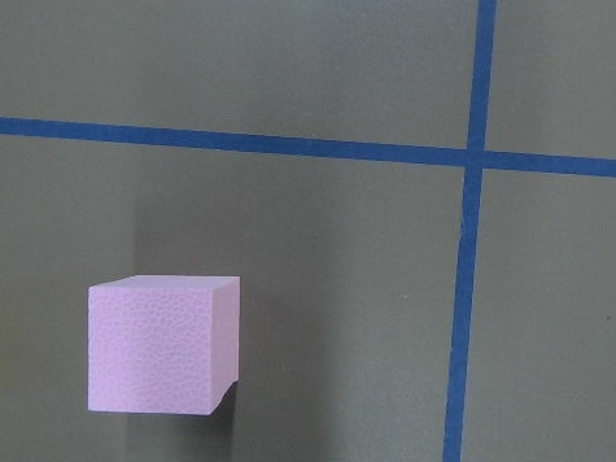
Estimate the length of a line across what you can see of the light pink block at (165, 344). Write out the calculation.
Real span ≈ 8.2 cm
Opposite edges: (89, 344), (239, 345)
Apparent span = √((239 - 89)² + (345 - 344)²) = 150 px
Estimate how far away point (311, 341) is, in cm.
34.8
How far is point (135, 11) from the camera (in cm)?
35.4
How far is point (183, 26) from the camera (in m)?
0.352
